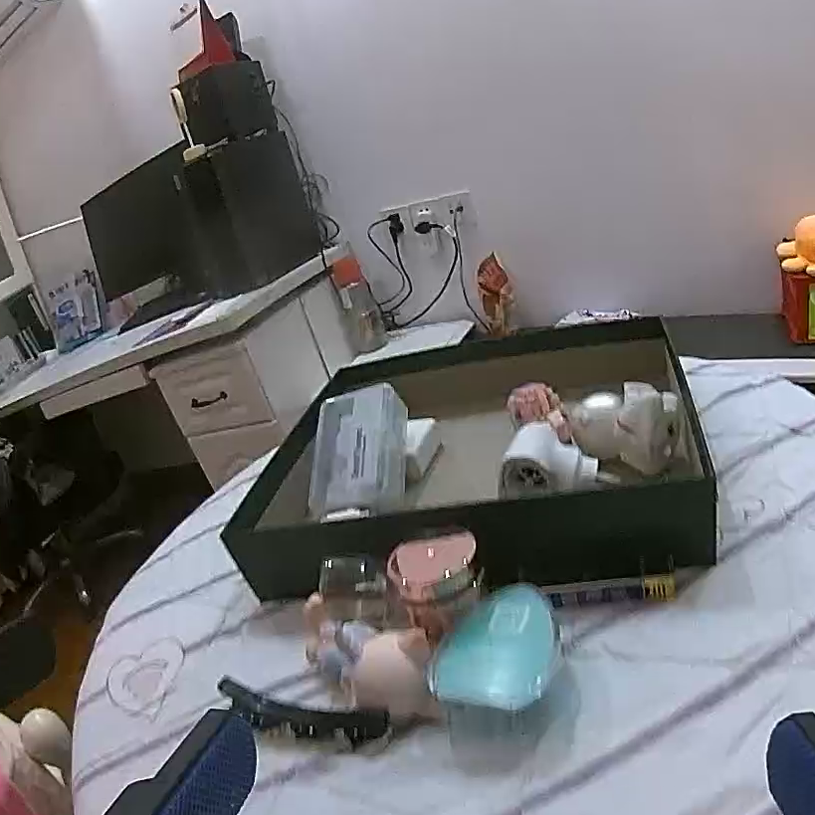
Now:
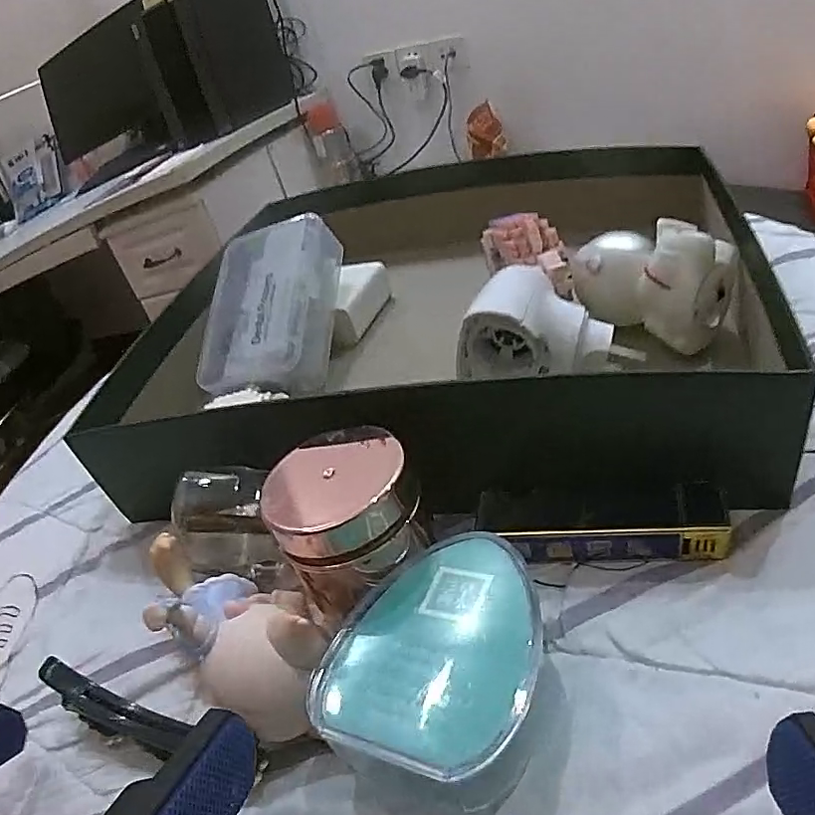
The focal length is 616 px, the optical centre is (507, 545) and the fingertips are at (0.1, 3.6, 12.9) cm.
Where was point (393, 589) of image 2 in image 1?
[470, 619]
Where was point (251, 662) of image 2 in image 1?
[388, 664]
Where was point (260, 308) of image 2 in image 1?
[355, 453]
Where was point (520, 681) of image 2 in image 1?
[549, 661]
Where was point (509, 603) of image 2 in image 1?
[541, 620]
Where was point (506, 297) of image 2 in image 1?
[527, 445]
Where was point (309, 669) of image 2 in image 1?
[425, 664]
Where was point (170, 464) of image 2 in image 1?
[295, 559]
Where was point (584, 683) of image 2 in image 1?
[587, 670]
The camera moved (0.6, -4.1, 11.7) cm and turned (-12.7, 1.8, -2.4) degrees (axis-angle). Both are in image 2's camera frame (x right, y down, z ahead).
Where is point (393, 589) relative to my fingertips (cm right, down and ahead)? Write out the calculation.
In image 1: (470, 619)
Lens distortion: small
Without the rotation = (470, 619) rotated by (12.7, -1.8, 2.4) degrees = (450, 480)
Shift in y = 480 − 589 = -109 px
Pixels from centre = 480 − 545 = -65 px
Depth = (focal length × move down − pixels from centre × move ahead) ÷ shift = (616 × (-4.1) − (-65) × 11.7) ÷ (-109) = (-2525.6 − (-760.5)) ÷ (-109) = -1765.1 ÷ (-109) = 16.2 cm
Right of the camera = (x − centre x) × depth ÷ focal length = (393 − 507) × 16.2 ÷ 616 = -3.0 cm
Down from the camera = (y − centre y) × depth ÷ focal length = (589 − 545) × 16.2 ÷ 616 = 1.2 cm
Offset = (right, down, depth) − fingertips = (-3.0, 1.2, 16.2) − (0.1, 3.6, 12.9) = (-3.1, -2.4, 3.3) cm
If I closed now, would that point be between the fingertips? no
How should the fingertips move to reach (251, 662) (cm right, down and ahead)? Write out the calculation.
In image 1: (388, 664)
Lens distortion: large, but it has little effect on this depth
Without the rotation = (388, 664) rotated by (12.7, -1.8, 2.4) degrees = (368, 521)
Shift in y = 521 − 662 = -141 px
Pixels from centre = 521 − 545 = -24 px
Depth = (focal length × move down − pixels from centre × move ahead) ÷ shift = (616 × (-4.1) − (-24) × 11.7) ÷ (-141) = (-2525.6 − (-280.8)) ÷ (-141) = -2244.8 ÷ (-141) = 15.9 cm
Right of the camera ≈ -7.2 cm
Down from the camera ≈ 3.3 cm
Offset = (right, down, depth) − fingertips = (-7.2, 3.3, 15.9) − (0.1, 3.6, 12.9) = (-7.3, -0.3, 3.0) cm
If I closed now, would that point be between the fingertips? no
